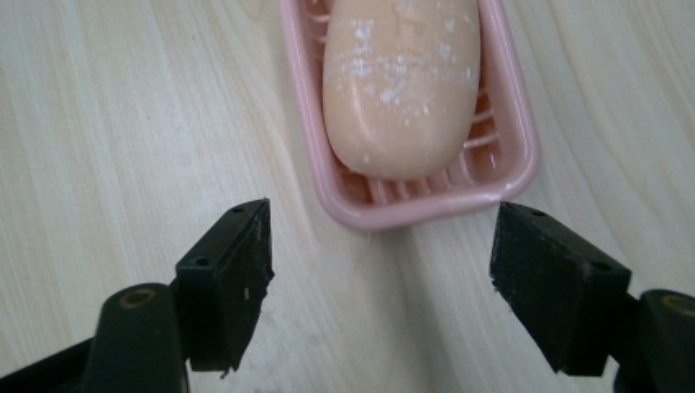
From the camera's viewpoint, the farther of the surface at <692, 141> and the soap at <402, 81> is the surface at <692, 141>.
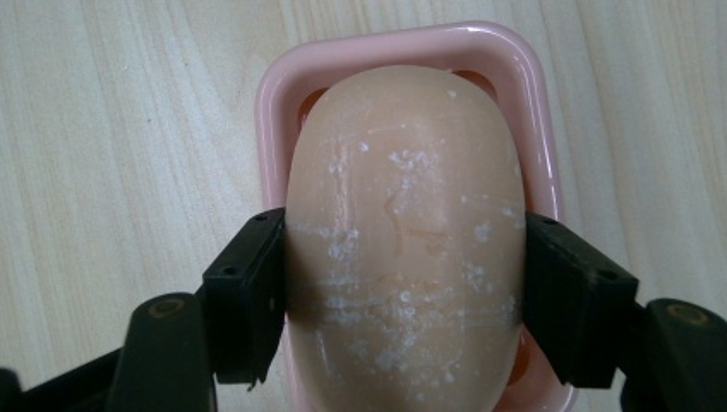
From the camera's viewpoint, the farther of the surface at <467, 301> and the surface at <96, 81> is the surface at <96, 81>.
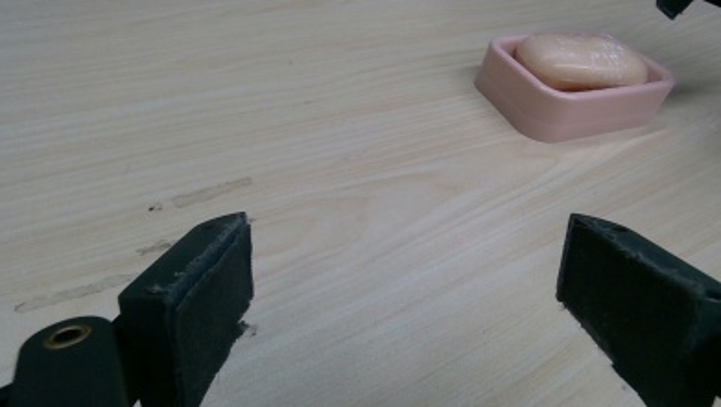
From the camera's viewpoint, the farther of the surface at <240, 196> and the dish at <570, 115> is the dish at <570, 115>.
